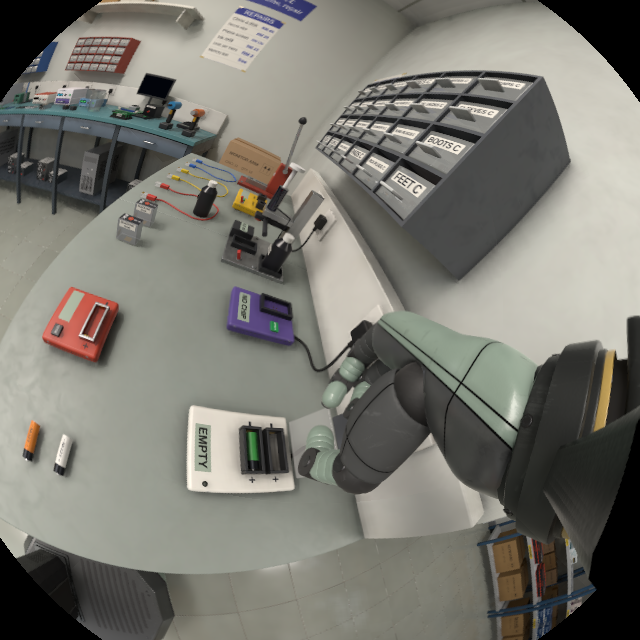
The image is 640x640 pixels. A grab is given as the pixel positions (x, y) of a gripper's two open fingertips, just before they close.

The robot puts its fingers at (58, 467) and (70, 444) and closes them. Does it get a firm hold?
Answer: No

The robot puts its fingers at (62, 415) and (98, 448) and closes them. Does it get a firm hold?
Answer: No

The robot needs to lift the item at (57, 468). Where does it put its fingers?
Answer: [[53, 449], [76, 462]]

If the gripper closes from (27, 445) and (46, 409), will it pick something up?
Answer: No

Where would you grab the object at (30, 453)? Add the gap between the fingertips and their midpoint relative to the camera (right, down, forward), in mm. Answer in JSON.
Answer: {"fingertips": [[23, 436], [42, 448]], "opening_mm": 35, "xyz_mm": [-325, 139, 83]}

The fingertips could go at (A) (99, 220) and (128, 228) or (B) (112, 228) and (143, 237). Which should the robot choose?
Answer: B

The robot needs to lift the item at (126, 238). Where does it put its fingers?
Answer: [[115, 227], [143, 236]]

